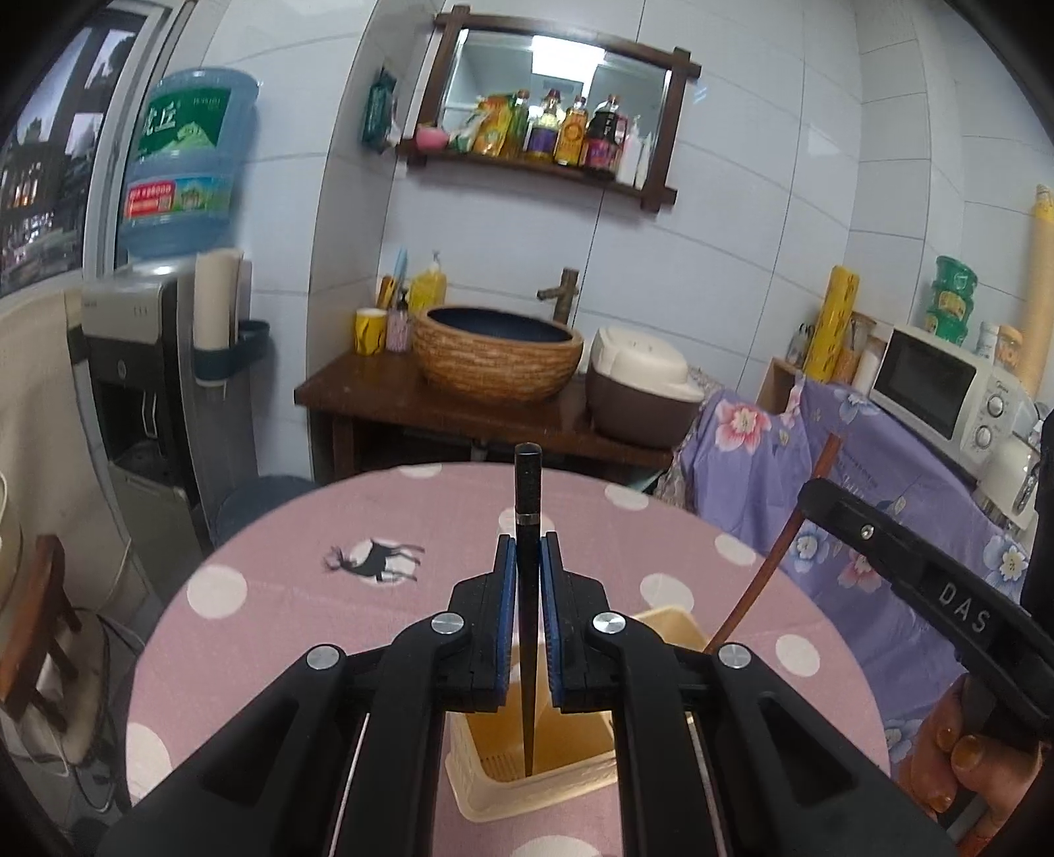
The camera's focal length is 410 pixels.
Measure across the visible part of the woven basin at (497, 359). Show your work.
Physical span ≈ 35.3 cm
Edge pixels: (410, 345), (577, 367)
Apparent span = √((577 − 410)² + (367 − 345)²) = 168 px
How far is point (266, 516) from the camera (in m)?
0.40
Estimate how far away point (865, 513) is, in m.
0.11
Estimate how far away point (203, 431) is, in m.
0.62
